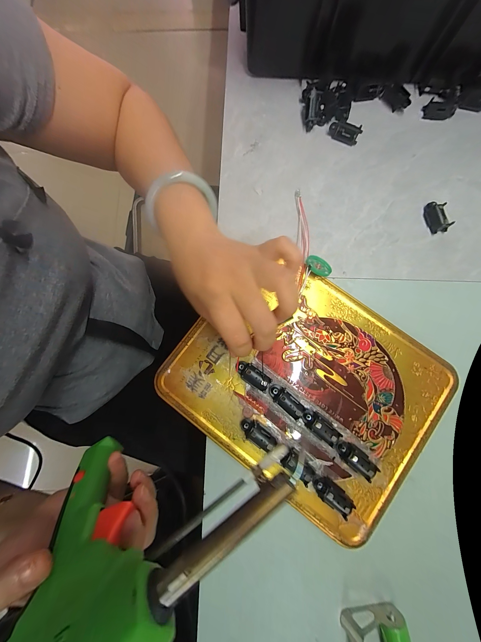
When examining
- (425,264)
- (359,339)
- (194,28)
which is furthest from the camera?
(194,28)

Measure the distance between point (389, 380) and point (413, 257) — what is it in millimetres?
140

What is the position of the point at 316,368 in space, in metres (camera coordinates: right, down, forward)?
(0.073, 0.045, 0.214)

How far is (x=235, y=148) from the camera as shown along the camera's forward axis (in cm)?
27.1

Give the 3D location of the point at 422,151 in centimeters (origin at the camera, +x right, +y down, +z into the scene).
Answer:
(21.8, -20.3, 26.7)

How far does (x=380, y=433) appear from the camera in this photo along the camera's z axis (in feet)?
0.671

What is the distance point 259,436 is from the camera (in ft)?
0.641

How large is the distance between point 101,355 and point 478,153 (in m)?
0.536

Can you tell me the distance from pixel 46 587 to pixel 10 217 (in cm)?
23.6

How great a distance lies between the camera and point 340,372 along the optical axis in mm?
213

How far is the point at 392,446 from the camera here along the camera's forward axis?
7.98 inches

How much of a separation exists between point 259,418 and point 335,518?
0.104 meters

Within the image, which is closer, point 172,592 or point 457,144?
point 172,592

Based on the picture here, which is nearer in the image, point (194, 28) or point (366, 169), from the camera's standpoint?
point (366, 169)

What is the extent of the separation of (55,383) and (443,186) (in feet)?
1.742

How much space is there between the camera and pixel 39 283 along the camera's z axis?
0.195 meters

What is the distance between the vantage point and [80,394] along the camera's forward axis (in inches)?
12.50

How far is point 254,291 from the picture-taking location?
14.7 cm

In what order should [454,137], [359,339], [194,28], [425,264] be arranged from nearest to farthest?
[359,339] → [425,264] → [454,137] → [194,28]

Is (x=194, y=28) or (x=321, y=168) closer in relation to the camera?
(x=321, y=168)

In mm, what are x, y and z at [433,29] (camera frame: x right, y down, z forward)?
(197, -297, 228)

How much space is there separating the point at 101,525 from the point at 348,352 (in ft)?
0.760

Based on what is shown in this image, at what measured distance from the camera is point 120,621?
9.5 centimetres
